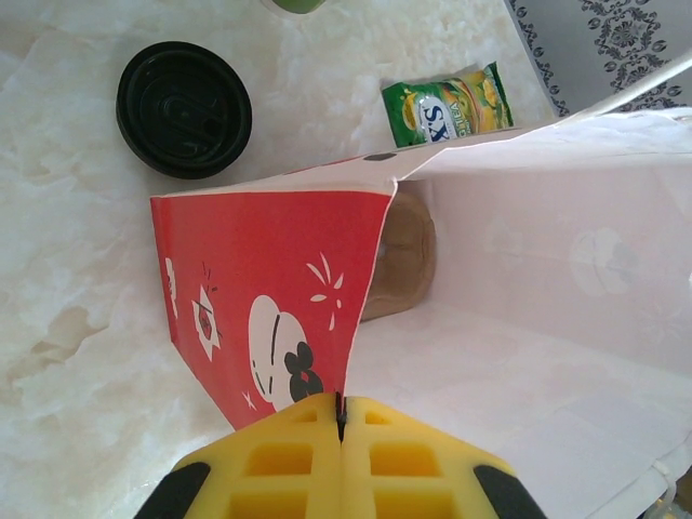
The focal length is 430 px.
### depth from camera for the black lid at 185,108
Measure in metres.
0.305 m

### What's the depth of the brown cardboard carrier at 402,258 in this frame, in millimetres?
369 mm

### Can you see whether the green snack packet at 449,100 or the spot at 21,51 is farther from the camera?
the green snack packet at 449,100

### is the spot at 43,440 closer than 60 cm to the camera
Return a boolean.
true

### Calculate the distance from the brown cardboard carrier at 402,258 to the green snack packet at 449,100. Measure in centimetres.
17.9 cm

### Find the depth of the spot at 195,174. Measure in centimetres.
30.6 cm

